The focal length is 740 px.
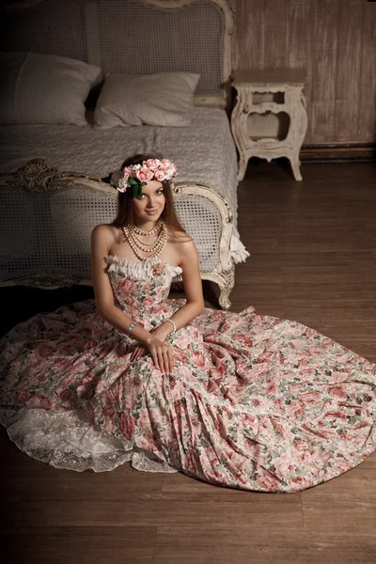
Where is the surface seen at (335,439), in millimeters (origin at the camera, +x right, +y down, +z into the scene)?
(468, 501, 2361)

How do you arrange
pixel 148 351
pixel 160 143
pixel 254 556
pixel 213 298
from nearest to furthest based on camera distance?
pixel 254 556 < pixel 148 351 < pixel 213 298 < pixel 160 143

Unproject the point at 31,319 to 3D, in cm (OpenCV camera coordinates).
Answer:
(-66, 16, 312)

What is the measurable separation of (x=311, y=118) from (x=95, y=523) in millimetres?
3927

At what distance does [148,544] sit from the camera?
6.72 ft

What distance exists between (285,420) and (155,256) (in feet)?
2.25

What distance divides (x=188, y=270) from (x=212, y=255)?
2.44ft

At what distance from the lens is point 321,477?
7.34ft

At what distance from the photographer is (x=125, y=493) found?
88.4 inches

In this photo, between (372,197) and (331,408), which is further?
(372,197)

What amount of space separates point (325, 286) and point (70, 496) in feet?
5.80

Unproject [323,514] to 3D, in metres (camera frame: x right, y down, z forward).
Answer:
(0.39, 0.66, 2.12)

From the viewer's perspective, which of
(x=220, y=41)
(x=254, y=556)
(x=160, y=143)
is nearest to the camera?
(x=254, y=556)

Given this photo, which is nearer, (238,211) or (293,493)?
(293,493)

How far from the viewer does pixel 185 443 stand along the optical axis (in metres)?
2.27

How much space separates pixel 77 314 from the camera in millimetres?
3178

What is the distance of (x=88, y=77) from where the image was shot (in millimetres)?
4836

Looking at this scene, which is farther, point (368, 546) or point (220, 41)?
point (220, 41)

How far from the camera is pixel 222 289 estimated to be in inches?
130

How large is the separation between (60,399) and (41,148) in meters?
1.87

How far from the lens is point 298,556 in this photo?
198 cm

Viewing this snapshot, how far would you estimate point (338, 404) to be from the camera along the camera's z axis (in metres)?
2.51

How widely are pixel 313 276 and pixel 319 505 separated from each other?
1660 mm
